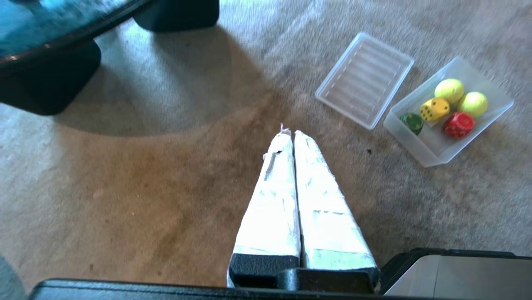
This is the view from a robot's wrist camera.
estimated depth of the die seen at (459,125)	68 cm
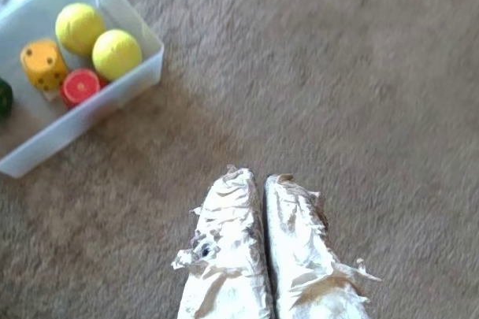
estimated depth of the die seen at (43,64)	66 cm
